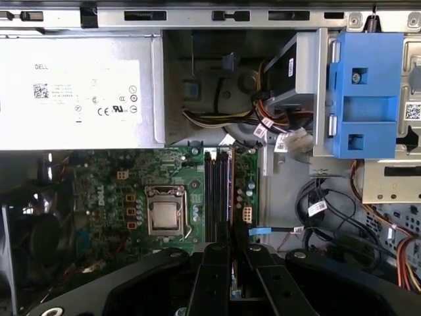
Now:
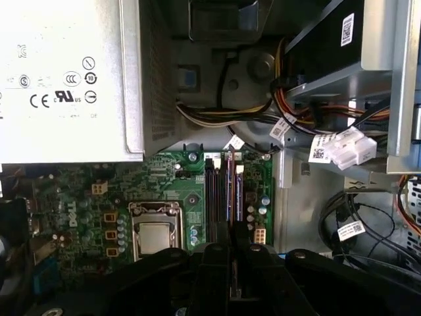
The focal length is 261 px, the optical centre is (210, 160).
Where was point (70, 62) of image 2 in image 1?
[121, 89]
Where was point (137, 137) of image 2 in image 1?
[161, 133]
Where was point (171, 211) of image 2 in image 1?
[178, 193]
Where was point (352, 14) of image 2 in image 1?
[292, 58]
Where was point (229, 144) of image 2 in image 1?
[223, 141]
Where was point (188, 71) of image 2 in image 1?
[192, 84]
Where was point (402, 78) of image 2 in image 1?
[317, 99]
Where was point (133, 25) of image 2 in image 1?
[159, 67]
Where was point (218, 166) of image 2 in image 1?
[214, 158]
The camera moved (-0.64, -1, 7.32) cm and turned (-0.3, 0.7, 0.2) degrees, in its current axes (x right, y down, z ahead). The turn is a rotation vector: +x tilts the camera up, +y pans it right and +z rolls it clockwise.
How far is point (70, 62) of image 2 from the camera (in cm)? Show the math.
Same point in image 1: (121, 89)
Lens distortion: small
With the camera's turn undone = (121, 89) rotated by (0.3, -0.7, -0.2) degrees = (117, 88)
Shift in x = 117 - 70 = 47 px
Pixels from centre = 117 - 210 = -93 px
Depth = (focal length * move right - pixels from centre * move ahead) / shift = (261 * (-0.64) - (-93) * 7.32) / 47 = (-167.04 - (-680.76)) / 47 = 513.72 / 47 = 10.9 cm
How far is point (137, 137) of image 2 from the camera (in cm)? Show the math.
Same point in image 1: (161, 133)
Lens distortion: small
With the camera's turn undone = (161, 133) rotated by (0.3, -0.7, -0.2) degrees = (158, 132)
Shift in x = 158 - 137 = 21 px
Pixels from centre = 158 - 210 = -52 px
Depth = (focal length * move right - pixels from centre * move ahead) / shift = (261 * (-0.64) - (-52) * 7.32) / 21 = (-167.04 - (-380.64)) / 21 = 213.6 / 21 = 10.2 cm
